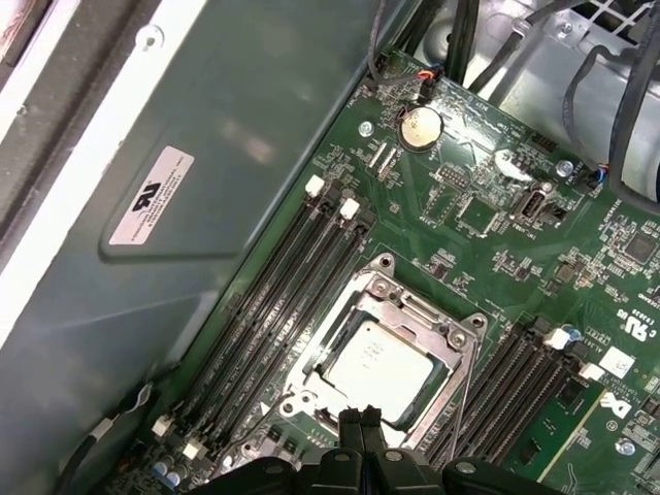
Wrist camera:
> What is the depth value of point x=378, y=199?
A: 8.4 inches B: 12.3 inches
A
> The cover at x=418, y=301 — depth?
A: 4.2 inches B: 8.1 inches
B
> How far is point x=170, y=320 away from the cpu at x=376, y=369?
A: 8.7 inches B: 41.2 inches C: 19.0 inches D: 4.0 inches
D
> I'm checking: the cpu at x=376, y=369 further than 4 inches from the camera?
A: No B: Yes
B
> How far would I have to move to get from the cover at x=418, y=301 to the thin lever at x=466, y=387 in a straight line?
A: 2.7 inches B: 1.8 inches
B
